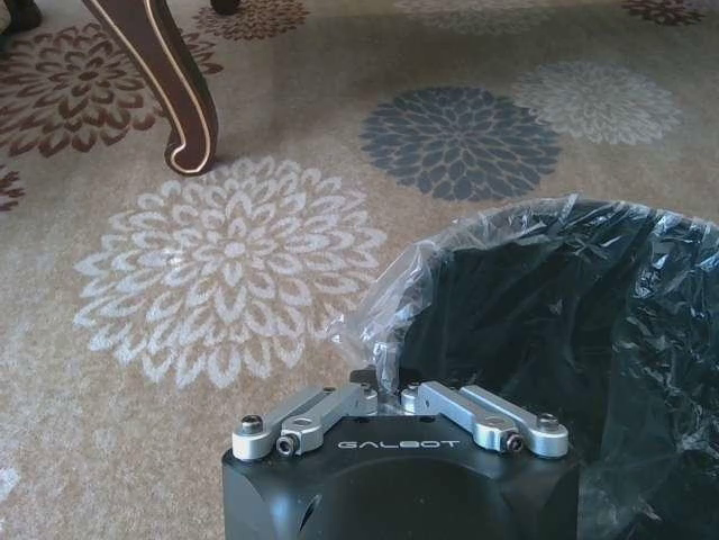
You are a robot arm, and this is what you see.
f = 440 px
how far away is pixel (112,384) from the camera in this shot -> 533 mm
how far away is pixel (265,147) from the camera in this shot -> 827 mm
how far away is pixel (463,70) from the camera in this shot -> 1014 mm
how far away is pixel (88,187) from the camera in this shot -> 759 mm
how far away is pixel (546,136) from the camera in this shot -> 850 mm
how far away is pixel (211,389) from the camera in this shot -> 529 mm
Determine the distance from pixel (546,136) to pixel (88,187). -> 841 mm
Distance from pixel (463,70) to pixel (265,147)? -> 510 mm
